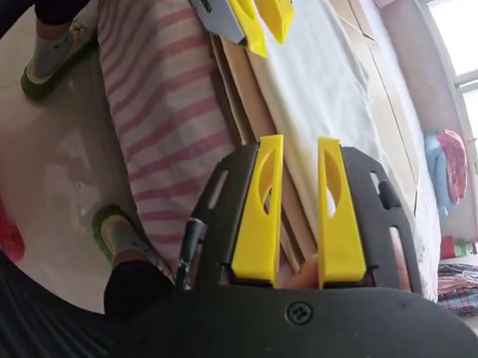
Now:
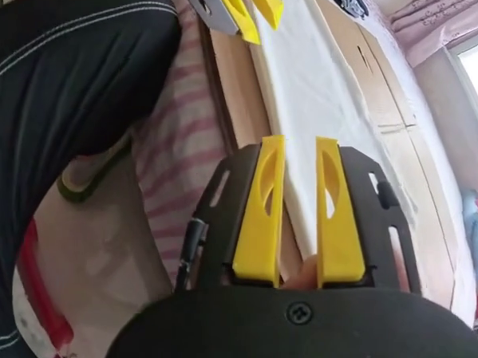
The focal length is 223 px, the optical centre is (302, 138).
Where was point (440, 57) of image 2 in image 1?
[407, 1]
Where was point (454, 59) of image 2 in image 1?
[422, 5]
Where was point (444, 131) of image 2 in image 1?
[408, 72]
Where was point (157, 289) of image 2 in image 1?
[109, 195]
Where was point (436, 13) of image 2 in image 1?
out of view
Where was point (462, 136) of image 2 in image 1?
[426, 78]
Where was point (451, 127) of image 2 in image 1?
[415, 69]
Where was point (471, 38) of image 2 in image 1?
out of view
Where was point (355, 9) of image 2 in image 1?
out of view
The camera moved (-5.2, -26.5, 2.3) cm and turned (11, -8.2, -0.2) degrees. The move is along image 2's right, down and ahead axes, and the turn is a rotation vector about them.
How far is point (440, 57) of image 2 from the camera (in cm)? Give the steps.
In image 1: (407, 1)
Lens distortion: too large to triangulate
Estimated depth ≈ 253.9 cm
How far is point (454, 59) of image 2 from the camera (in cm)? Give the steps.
In image 1: (422, 5)
Lens distortion: too large to triangulate
Estimated depth ≈ 256.0 cm
